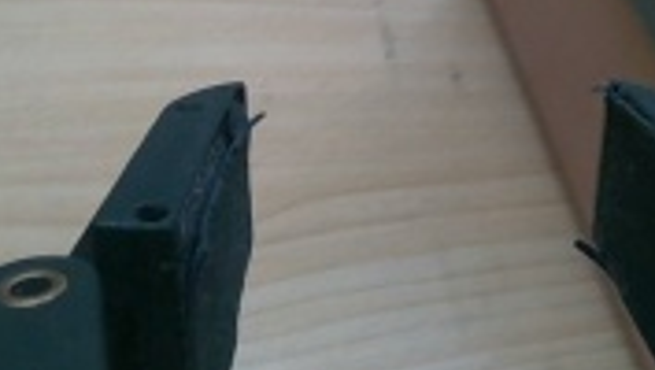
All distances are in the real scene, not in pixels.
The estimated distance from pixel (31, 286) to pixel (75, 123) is 0.17 m.
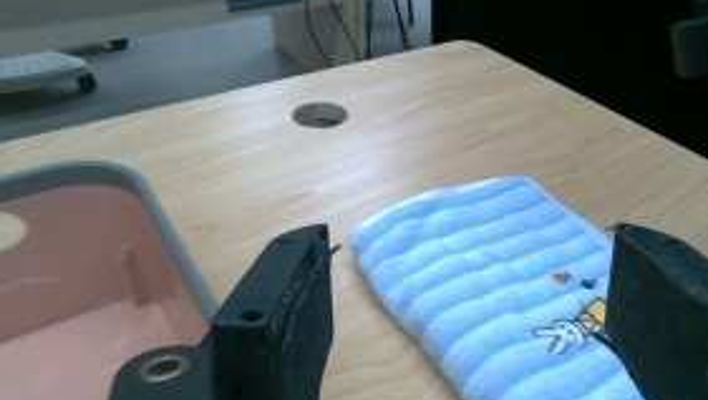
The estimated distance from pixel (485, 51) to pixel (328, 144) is 0.27 m.
